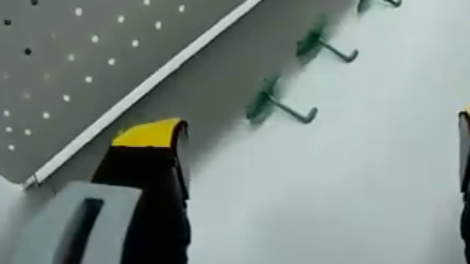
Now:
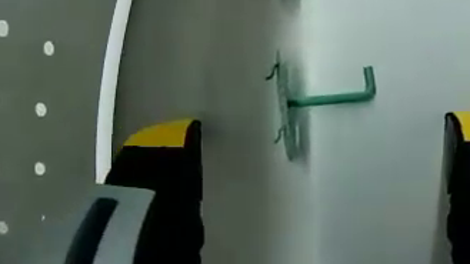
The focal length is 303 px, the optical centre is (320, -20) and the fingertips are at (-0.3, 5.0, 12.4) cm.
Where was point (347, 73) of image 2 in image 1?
[304, 104]
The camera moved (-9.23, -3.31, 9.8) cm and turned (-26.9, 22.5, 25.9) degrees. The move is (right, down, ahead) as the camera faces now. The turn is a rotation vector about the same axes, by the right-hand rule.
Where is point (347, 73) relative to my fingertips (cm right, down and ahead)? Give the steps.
In image 1: (304, 104)
Lens distortion: small
Without the rotation = (304, 104) rotated by (26.9, -22.5, -25.9) degrees = (210, -16)
Shift in x = 210 − 347 = -137 px
Pixels from centre = 210 − 320 = -110 px
Depth = (focal length × move right − pixels from centre × move ahead) / shift = (303 × (-9.23) − (-110) × 9.8) / (-137) = (-2796.69 − (-1078)) / (-137) = -1718.69 / (-137) = 12.5 cm
Right of the camera ≈ 1.2 cm
Down from the camera ≈ 4.0 cm
Offset = (right, down, depth) − fingertips = (1.2, 4.0, 12.5) − (-0.3, 5.0, 12.4) = (1.5, -1.0, 0.1) cm
Would the fingertips close on that exact spot? maybe
